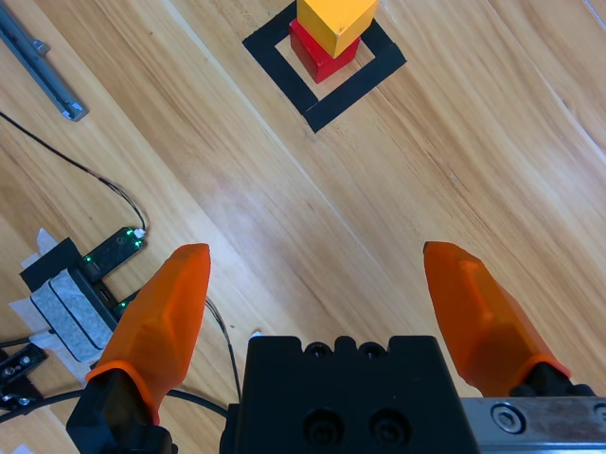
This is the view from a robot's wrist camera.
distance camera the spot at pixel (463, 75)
12.8 in
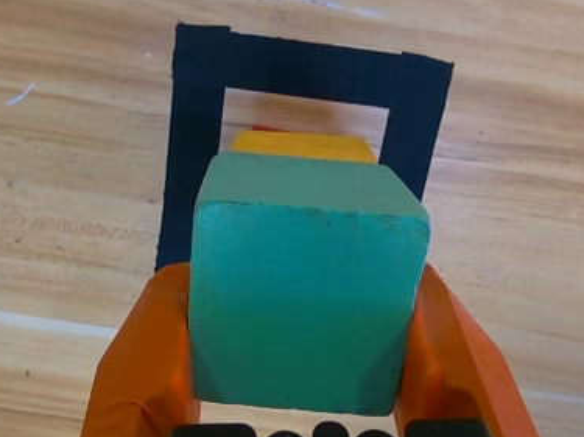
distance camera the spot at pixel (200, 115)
9.3 in
